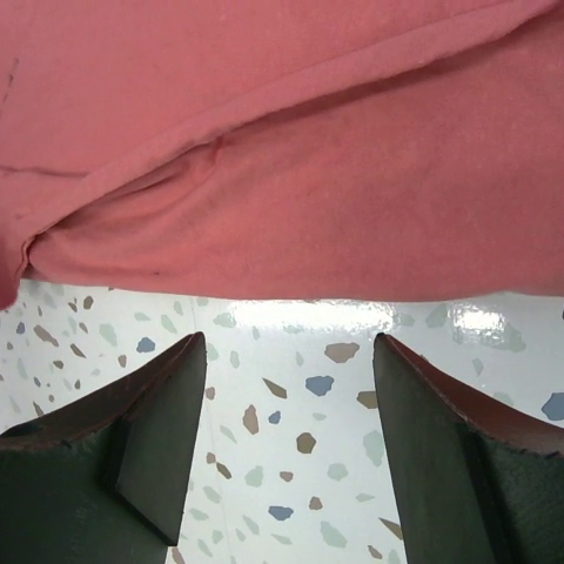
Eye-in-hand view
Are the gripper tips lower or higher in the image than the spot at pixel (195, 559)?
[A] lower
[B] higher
B

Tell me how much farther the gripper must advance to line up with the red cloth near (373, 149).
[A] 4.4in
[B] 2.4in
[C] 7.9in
A

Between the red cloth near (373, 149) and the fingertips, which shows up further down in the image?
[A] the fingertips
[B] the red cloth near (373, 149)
A

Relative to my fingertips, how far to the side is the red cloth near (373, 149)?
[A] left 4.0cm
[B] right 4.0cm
B

